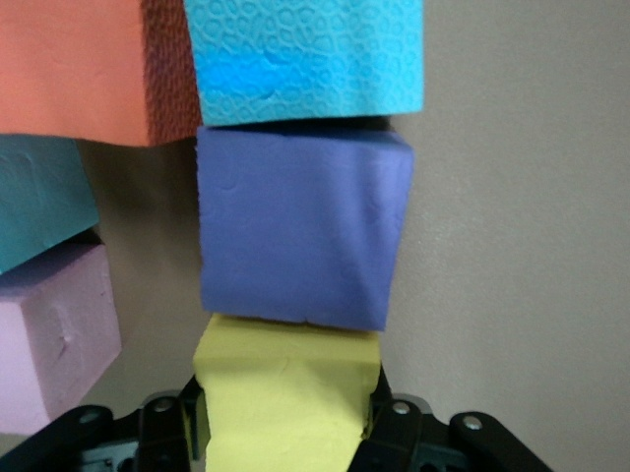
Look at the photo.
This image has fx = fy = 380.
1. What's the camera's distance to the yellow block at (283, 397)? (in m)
I'd estimate 0.128 m.
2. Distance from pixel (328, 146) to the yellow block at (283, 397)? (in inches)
Approximately 3.3 in.
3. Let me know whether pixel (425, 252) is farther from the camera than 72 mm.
Yes
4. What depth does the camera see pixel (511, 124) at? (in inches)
Depth: 6.0 in.
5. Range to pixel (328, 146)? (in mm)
Approximately 104 mm.
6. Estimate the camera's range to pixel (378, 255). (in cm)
It's 11.6 cm away.
